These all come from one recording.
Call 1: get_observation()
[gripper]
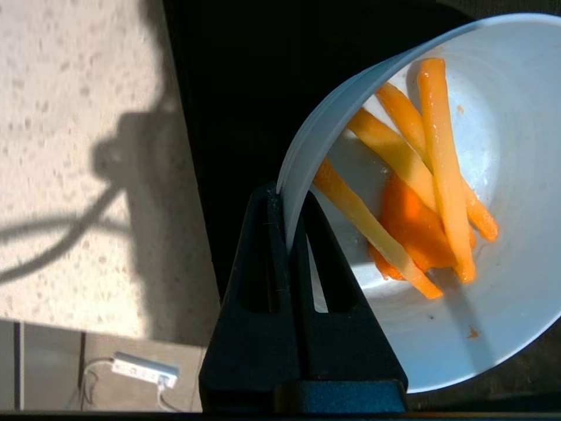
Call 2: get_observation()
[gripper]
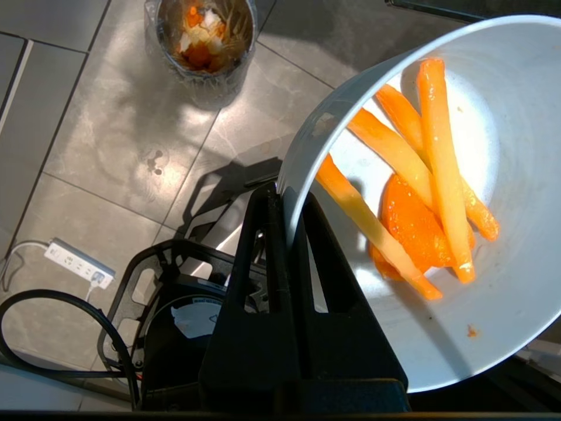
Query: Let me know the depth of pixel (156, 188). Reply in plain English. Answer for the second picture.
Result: About 111.5 cm from the camera.
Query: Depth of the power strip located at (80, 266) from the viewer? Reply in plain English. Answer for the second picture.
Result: 111.0 cm or so.
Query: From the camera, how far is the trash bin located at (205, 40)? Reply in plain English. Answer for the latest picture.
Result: The trash bin located at (205, 40) sits about 89.5 cm away.
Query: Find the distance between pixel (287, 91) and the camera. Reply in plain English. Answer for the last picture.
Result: Around 110.5 cm.
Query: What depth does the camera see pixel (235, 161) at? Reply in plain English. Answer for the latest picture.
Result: Somewhere near 114.0 cm.
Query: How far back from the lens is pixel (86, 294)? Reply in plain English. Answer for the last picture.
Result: Approximately 117.1 cm.
